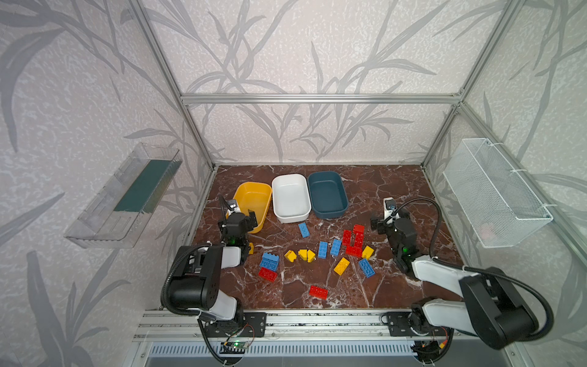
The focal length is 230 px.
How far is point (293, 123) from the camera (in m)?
1.083
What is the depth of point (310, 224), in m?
0.997
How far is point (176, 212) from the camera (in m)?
0.970
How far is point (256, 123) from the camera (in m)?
1.075
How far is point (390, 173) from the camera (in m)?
1.190
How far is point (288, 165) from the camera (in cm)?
122.9
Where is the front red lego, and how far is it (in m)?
(314, 291), 0.805 m
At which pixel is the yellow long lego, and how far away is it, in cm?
(343, 264), 87.0 cm
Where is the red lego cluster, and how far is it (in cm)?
(356, 250), 90.2 cm
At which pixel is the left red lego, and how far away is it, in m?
(269, 275), 0.838 m
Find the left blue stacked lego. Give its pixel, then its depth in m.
(269, 261), 0.875 m
